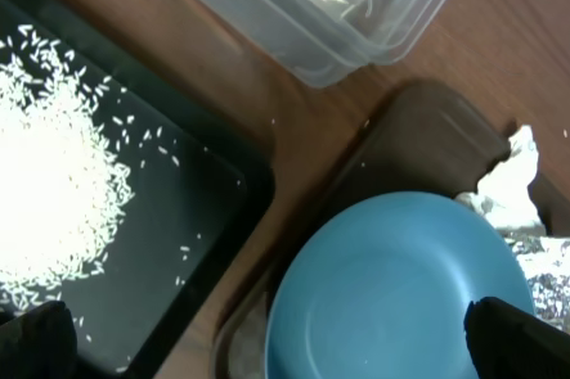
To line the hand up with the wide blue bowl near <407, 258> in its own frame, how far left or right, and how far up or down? Right 10.8cm; down 12.9cm.
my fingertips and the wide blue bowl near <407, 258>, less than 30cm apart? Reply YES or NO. YES.
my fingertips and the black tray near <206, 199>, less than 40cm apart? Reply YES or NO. YES.
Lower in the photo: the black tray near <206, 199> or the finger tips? The finger tips.
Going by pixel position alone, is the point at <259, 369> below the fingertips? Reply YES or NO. YES.
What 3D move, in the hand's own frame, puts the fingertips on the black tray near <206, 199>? Left 4.3cm; down 7.2cm; forward 18.2cm.
